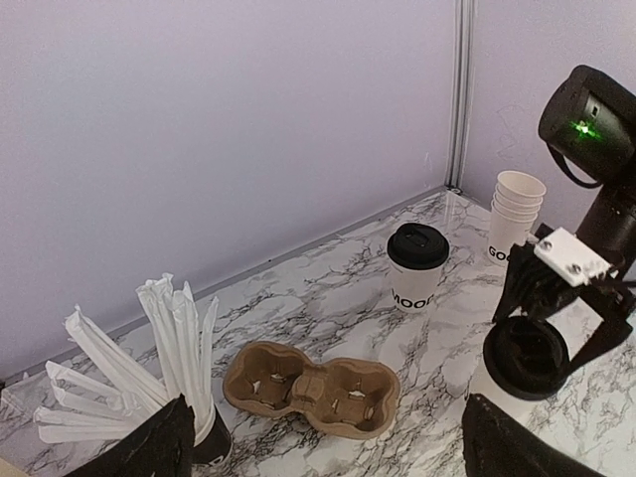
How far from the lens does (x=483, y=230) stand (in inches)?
26.36

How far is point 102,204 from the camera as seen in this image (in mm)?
432

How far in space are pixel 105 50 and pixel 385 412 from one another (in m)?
0.58

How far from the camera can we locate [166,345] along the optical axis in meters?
0.27

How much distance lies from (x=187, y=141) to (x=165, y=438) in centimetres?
47.4

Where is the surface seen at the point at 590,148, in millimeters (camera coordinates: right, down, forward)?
(176, -64, 167)

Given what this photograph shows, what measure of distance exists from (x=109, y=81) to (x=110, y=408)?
403mm

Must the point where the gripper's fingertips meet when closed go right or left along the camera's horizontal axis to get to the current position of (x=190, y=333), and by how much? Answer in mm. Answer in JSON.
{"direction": "left", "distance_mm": 109}

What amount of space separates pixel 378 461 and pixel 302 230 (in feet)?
1.50

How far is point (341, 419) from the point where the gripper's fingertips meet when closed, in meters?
0.33

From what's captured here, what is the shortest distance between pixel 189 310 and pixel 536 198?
1.692 ft

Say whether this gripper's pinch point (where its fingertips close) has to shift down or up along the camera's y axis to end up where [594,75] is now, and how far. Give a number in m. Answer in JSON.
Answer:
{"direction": "up", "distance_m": 0.164}

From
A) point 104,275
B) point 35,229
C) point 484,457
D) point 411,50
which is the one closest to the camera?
point 484,457

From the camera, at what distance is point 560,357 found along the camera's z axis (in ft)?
0.75

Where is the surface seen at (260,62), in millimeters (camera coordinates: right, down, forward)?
(-99, -286, 465)

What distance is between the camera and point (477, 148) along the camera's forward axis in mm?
777

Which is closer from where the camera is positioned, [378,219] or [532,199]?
[532,199]

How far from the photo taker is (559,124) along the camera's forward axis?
0.18 metres

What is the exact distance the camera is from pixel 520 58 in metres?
0.56

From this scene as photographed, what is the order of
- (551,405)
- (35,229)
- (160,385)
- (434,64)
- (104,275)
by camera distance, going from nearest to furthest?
(160,385), (551,405), (35,229), (104,275), (434,64)

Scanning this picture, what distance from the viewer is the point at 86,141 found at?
377 millimetres

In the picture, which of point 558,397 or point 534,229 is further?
point 534,229

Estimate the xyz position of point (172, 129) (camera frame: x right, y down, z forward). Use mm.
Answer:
(-226, -172, 444)

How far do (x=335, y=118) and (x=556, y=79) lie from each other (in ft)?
1.55

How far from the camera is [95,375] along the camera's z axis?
17.06 inches

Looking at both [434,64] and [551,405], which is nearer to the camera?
[551,405]

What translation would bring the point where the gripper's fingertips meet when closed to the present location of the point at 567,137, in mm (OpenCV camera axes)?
(160, -124, 80)
